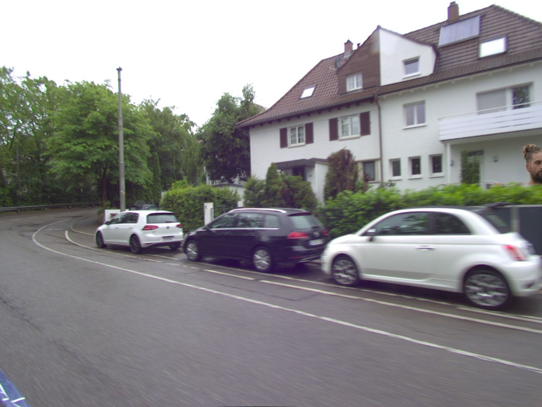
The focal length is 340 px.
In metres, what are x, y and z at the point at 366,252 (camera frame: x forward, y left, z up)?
(6.20, -1.72, -0.87)

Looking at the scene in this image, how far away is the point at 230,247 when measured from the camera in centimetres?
815

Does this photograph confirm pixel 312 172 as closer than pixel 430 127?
No

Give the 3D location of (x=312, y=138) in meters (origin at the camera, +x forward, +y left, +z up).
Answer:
(21.44, -2.58, 3.96)

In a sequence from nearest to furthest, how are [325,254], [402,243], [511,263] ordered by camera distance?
[511,263]
[402,243]
[325,254]

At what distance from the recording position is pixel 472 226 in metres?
5.27

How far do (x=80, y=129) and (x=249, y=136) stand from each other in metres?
12.0

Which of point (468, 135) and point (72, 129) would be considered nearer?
point (468, 135)

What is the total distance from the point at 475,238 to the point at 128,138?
25.8m

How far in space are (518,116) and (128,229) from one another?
15937mm

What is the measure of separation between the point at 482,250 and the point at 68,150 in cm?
2489

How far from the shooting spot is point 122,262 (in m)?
11.5

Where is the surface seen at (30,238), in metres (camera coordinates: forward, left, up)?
(18.02, 13.15, -1.89)

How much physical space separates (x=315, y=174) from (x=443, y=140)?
658cm

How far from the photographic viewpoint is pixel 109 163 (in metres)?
24.2

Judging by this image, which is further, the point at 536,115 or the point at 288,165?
the point at 288,165

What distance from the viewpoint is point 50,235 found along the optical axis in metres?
20.5

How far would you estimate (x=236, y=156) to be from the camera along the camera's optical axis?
1119 inches

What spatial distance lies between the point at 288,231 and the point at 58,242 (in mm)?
14065

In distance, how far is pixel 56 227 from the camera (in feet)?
84.6

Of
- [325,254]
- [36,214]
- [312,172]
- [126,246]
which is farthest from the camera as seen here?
[36,214]

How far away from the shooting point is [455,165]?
16.9 meters

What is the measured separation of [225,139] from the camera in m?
27.5
